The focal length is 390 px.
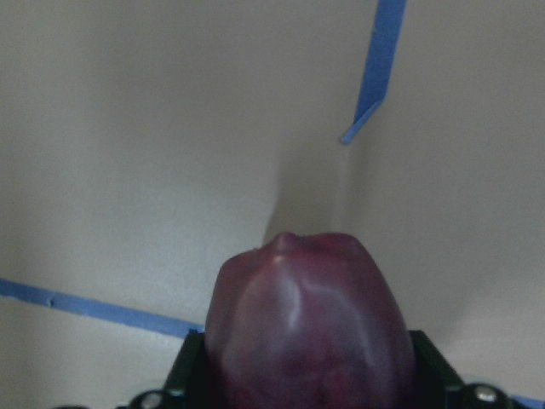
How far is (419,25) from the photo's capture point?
141mm

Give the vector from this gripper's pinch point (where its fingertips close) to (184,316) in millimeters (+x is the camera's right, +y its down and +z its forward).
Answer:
(-55, -5, 29)

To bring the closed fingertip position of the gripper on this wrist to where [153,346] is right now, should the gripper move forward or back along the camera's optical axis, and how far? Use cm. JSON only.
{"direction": "forward", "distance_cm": 3.6}

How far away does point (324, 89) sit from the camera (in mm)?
152

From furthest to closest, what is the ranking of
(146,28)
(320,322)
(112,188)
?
(112,188) > (146,28) > (320,322)

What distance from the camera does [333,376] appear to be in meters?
0.132

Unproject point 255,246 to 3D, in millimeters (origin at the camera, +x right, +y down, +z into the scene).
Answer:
(-10, 20, 173)

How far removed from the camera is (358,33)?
0.145 m

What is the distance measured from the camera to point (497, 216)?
0.152 m

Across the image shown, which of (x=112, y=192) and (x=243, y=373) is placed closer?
(x=243, y=373)

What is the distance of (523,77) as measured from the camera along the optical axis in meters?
0.139

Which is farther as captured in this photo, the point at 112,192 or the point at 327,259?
the point at 112,192

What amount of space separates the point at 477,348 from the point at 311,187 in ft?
0.322

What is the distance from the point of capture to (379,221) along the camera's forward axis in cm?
16.0

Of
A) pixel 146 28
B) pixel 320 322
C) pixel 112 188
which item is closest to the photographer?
pixel 320 322

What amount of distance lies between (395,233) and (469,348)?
6.0 centimetres

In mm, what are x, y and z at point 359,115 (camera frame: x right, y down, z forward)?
(32, -33, 152)

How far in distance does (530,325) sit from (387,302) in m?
0.065

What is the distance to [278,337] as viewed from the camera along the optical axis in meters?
0.134

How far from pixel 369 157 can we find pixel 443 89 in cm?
3.6

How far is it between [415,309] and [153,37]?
0.156 meters

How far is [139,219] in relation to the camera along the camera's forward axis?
0.590ft

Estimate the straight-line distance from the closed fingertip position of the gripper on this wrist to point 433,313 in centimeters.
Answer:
5.7

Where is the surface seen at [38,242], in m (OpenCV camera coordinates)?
(-0.118, 0.020, 0.193)

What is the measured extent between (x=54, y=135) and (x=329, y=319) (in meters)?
0.144

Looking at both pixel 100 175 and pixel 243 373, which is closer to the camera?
pixel 243 373

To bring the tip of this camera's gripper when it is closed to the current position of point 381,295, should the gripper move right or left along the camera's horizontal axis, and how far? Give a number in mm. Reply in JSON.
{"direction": "right", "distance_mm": 27}
